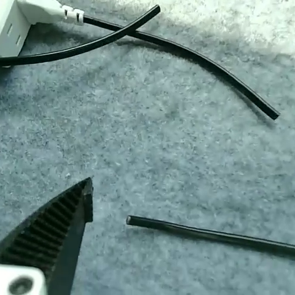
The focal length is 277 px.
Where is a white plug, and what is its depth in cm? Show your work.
Position in the image: (49, 9)
Edges: (21, 11), (83, 12)
Size in the image = √((83 - 21)² + (12 - 11)²) = 62 px
Physical size ≈ 3.8 cm
Distance from the camera = focal length × physical size / size in the image = 277 × 3.8 / 62 = 17.0 cm
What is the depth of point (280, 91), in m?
0.158
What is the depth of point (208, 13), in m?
0.171
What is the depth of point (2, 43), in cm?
16.3
